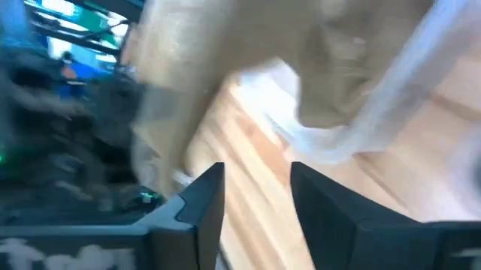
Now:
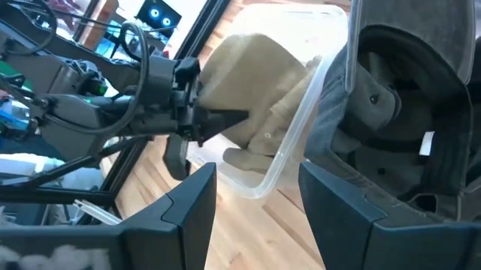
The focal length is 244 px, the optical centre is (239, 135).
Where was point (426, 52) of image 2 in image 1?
out of view
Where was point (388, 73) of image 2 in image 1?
out of view
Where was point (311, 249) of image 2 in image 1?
hidden
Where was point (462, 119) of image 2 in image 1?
out of view
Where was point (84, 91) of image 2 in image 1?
moved
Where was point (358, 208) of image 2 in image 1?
on the gripper
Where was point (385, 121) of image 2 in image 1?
out of view
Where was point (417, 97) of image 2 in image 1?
out of view
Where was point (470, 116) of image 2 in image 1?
out of view
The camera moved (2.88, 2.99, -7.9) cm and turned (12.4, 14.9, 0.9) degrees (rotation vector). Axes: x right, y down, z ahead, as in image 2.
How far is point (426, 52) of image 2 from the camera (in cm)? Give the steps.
Same point in image 1: out of view, so can't triangulate
Depth ≈ 23.4 cm
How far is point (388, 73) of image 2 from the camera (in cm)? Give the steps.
Same point in image 1: out of view, so can't triangulate
Depth ≈ 25.6 cm
